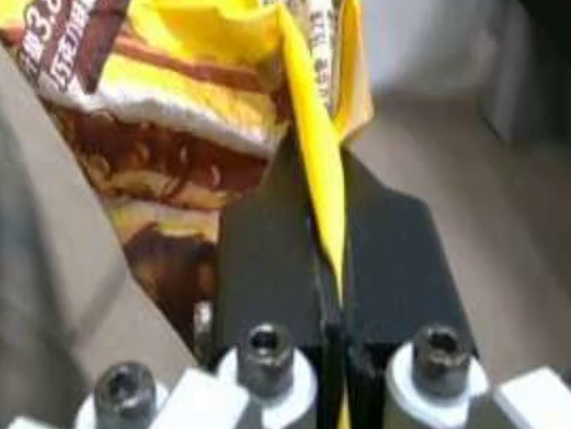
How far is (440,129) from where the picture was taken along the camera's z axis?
1.017 m

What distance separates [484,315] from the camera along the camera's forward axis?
78.0 cm

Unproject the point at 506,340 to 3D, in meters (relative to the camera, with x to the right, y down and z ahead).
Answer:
(0.241, 0.104, 0.762)

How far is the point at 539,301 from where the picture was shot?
2.621ft

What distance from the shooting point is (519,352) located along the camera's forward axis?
0.747 m

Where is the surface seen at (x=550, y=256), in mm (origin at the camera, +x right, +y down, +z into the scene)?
(319, 38, 842)

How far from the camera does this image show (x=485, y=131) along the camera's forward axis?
1009 millimetres

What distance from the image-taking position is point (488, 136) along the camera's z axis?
1004 millimetres

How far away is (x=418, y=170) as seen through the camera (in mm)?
958

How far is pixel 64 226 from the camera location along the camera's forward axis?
0.877 m

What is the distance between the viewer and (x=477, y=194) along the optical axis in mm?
920

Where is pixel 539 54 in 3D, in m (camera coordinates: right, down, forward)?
(0.330, -0.155, 0.906)
